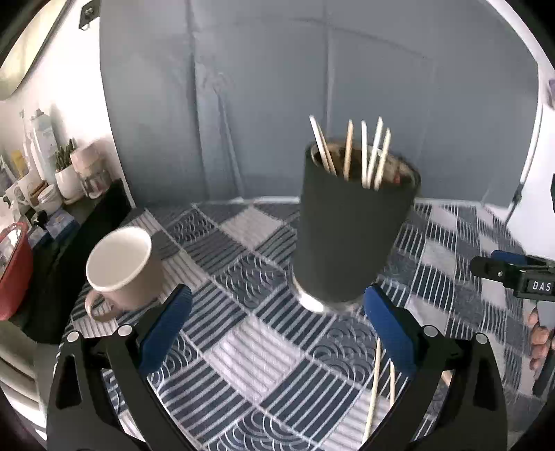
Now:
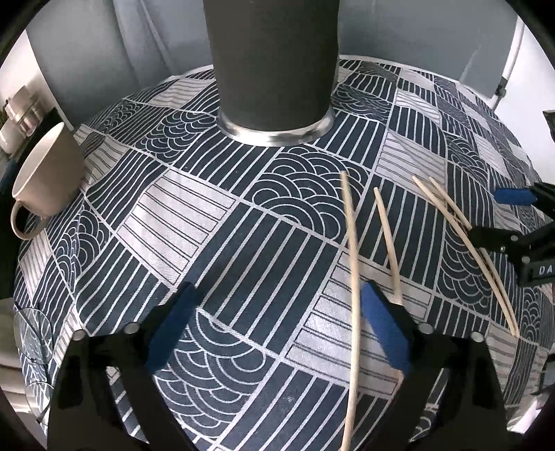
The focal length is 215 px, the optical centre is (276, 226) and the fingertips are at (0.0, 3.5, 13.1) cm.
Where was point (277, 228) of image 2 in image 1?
[327, 377]
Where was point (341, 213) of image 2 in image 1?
[367, 370]
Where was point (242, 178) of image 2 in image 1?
[308, 339]
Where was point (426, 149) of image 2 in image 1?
[435, 308]
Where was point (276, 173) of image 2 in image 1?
[330, 340]
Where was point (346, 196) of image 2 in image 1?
[376, 360]
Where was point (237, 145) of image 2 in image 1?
[303, 308]
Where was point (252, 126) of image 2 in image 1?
[315, 294]
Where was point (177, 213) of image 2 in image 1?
[260, 356]
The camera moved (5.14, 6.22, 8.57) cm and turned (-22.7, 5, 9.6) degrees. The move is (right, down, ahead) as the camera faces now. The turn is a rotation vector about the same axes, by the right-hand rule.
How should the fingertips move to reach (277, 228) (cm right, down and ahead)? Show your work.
In image 1: (327, 377)
Lens distortion: too large to triangulate
Depth by eye ≈ 13.6 cm
Right of the camera = (x − centre x) × depth / focal length = (277 − 276) × 13.6 / 215 = 0.1 cm
Down from the camera = (y − centre y) × depth / focal length = (228 − 226) × 13.6 / 215 = 0.1 cm
From the fingertips = (right, down, depth) − fingertips = (0.1, 0.1, 13.6) − (0.0, 3.5, 13.1) = (0.1, -3.4, 0.5) cm
Between the fingers? no
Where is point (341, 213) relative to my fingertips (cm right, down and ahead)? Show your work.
In image 1: (367, 370)
Lens distortion: too large to triangulate
Depth by eye ≈ 14.0 cm
Right of the camera ≈ 4.4 cm
Down from the camera ≈ -0.9 cm
From the fingertips = (right, down, depth) − fingertips = (4.4, -0.9, 14.0) − (0.0, 3.5, 13.1) = (4.4, -4.4, 0.9) cm
Between the fingers? no
